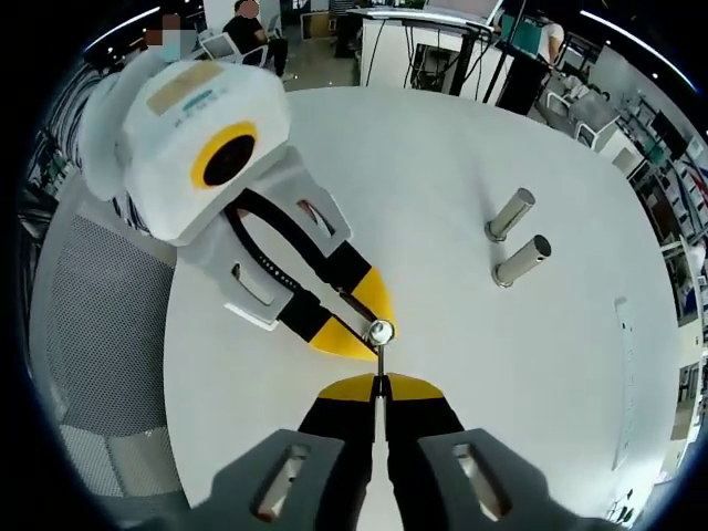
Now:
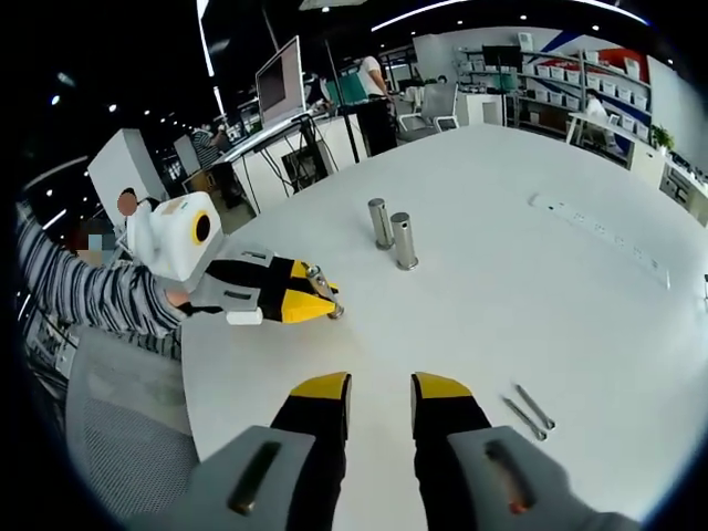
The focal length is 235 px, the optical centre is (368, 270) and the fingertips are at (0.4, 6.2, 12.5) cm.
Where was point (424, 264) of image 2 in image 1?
[515, 292]
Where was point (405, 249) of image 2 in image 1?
[516, 269]
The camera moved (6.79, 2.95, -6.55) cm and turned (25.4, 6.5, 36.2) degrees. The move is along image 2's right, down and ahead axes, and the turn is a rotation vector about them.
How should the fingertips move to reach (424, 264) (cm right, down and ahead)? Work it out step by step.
Same point in image 1: (515, 292)
Lens distortion: too large to triangulate
Depth ≈ 26.7 cm
Right of the camera = (x − centre x) × depth / focal length = (424 − 368) × 26.7 / 235 = 6.4 cm
Down from the camera = (y − centre y) × depth / focal length = (264 − 270) × 26.7 / 235 = -0.7 cm
From the fingertips = (right, down, depth) − fingertips = (6.4, -0.7, 26.7) − (0.4, 6.2, 12.5) = (6.0, -6.9, 14.2) cm
Is that point where the fingertips would close? no
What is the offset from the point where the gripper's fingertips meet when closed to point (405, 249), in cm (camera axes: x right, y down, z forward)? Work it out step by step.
Same point in image 1: (516, 269)
Lens distortion: too large to triangulate
Depth ≈ 24.9 cm
Right of the camera = (x − centre x) × depth / focal length = (405 − 368) × 24.9 / 235 = 3.9 cm
Down from the camera = (y − centre y) × depth / focal length = (249 − 270) × 24.9 / 235 = -2.2 cm
From the fingertips = (right, down, depth) − fingertips = (3.9, -2.2, 24.9) − (0.4, 6.2, 12.5) = (3.5, -8.4, 12.4) cm
Is that point where the fingertips would close? no
